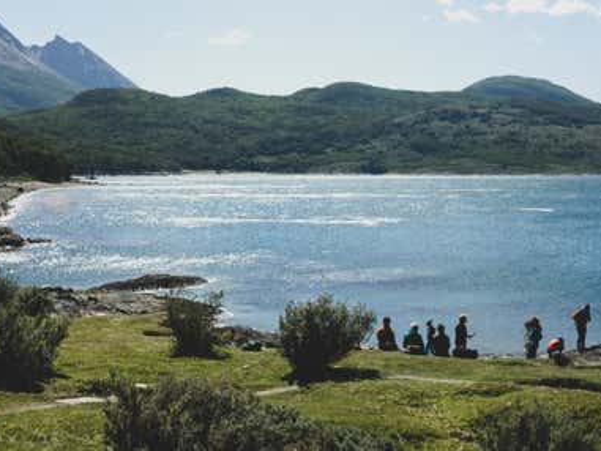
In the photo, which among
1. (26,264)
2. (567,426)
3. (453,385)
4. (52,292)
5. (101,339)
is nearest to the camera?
(567,426)

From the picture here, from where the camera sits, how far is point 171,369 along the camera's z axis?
24.2 m

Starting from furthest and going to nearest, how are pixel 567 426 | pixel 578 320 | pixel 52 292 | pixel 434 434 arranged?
1. pixel 52 292
2. pixel 578 320
3. pixel 434 434
4. pixel 567 426

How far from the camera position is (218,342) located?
3027cm

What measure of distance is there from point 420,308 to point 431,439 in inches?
1748

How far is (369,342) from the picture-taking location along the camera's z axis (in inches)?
1887

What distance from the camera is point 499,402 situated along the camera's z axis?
2045 cm

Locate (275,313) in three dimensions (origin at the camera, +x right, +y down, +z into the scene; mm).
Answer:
(-1748, 6072, 57240)

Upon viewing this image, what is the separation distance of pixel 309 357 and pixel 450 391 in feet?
15.1

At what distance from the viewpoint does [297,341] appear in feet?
79.5

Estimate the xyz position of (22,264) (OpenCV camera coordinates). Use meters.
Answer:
(-26.29, 3.66, 78.41)

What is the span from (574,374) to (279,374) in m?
8.89

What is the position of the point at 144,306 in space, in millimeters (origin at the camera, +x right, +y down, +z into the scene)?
(-9627, 5010, 50980)

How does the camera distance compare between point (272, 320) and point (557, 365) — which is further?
point (272, 320)

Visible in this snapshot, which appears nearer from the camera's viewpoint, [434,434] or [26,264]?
[434,434]

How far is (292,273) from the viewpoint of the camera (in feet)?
257

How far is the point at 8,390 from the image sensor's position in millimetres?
20405

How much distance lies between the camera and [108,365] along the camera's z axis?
79.4ft

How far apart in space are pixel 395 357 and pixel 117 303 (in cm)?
2776

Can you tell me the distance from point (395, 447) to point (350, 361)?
37.2ft

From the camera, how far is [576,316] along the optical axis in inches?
1611

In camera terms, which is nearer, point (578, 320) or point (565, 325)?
point (578, 320)

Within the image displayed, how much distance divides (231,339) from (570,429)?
23.4m
